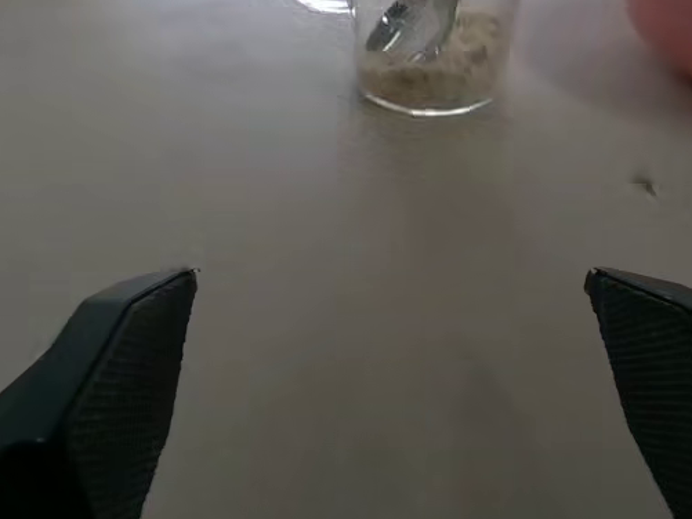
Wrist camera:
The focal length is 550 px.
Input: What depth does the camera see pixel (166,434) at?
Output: about 8.7cm
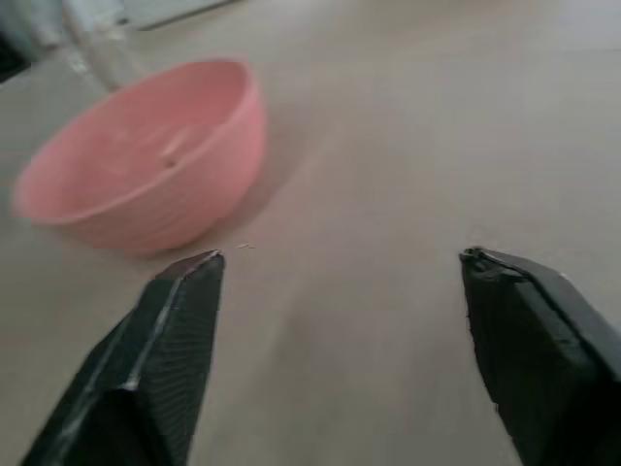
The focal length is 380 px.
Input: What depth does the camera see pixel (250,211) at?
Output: about 20.5cm
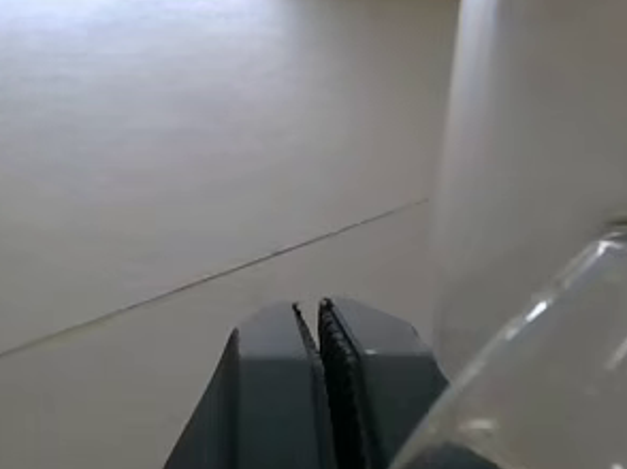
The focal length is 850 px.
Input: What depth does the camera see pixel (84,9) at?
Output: about 37.7cm
